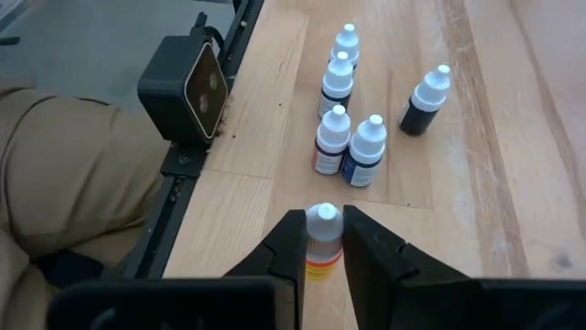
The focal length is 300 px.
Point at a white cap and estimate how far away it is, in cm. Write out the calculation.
Pixel: (430, 93)
Opposite edges: (423, 79), (445, 97)
Size in the image = sqrt((445 - 423)^2 + (97 - 79)^2) = 28 px
True size: about 1.6 cm
Depth = focal length * true size / size in the image = 300 * 1.6 / 28 = 17.1 cm
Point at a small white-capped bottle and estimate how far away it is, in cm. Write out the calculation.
Pixel: (332, 136)
Opposite edges: (316, 134), (347, 144)
Size in the image = sqrt((347 - 316)^2 + (144 - 134)^2) = 33 px
True size: about 1.7 cm
Depth = focal length * true size / size in the image = 300 * 1.7 / 33 = 15.5 cm
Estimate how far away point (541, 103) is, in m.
0.212
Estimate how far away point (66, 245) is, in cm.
48.5
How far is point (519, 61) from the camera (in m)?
0.235
